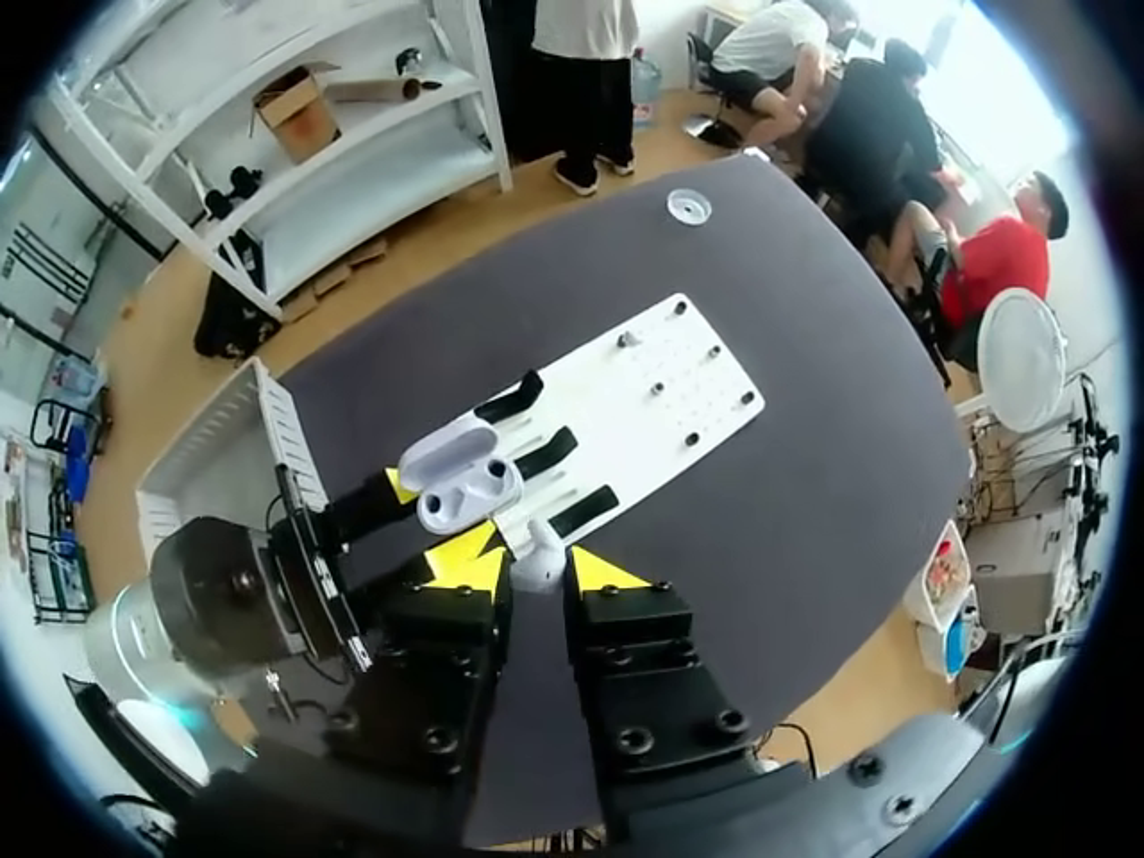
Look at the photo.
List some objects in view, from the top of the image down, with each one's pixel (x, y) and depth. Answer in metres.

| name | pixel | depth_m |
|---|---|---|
| white metal shelf | [320, 224] | 1.246 |
| cardboard box | [372, 249] | 1.316 |
| cardboard box | [338, 274] | 1.297 |
| cardboard box | [299, 304] | 1.278 |
| white pegboard | [658, 392] | 0.360 |

